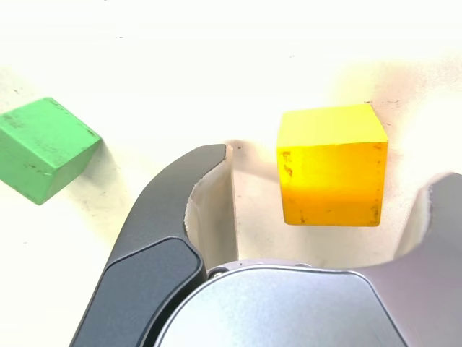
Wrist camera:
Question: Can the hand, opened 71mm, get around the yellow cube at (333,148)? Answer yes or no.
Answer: Yes

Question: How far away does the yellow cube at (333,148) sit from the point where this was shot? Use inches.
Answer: 4.1in

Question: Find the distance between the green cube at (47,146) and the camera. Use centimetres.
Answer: 15.1cm

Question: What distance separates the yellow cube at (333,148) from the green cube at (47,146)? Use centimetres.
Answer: 14.4cm

